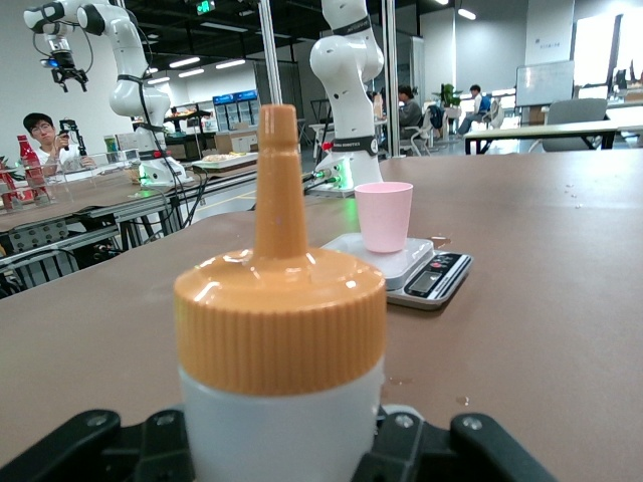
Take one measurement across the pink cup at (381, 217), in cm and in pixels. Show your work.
Physical span ≈ 6.4 cm
Opposite edges: (359, 217), (409, 217)
Span in the image = 409 - 359 = 50 px
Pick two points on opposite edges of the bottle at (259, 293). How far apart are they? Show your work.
Physical span ≈ 5.0 cm
Opposite edges: (175, 293), (385, 293)
Span in the image = 385 - 175 = 210 px
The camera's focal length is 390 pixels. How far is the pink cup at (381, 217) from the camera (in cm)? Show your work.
Depth = focal length * physical span / span in the image = 390 * 6.4 / 50 = 49.9 cm
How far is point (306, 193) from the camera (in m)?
1.129
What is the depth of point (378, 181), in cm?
109.4
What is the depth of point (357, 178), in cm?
105.5
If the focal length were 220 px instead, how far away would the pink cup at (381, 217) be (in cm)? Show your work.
Depth = focal length * physical span / span in the image = 220 * 6.4 / 50 = 28.2 cm
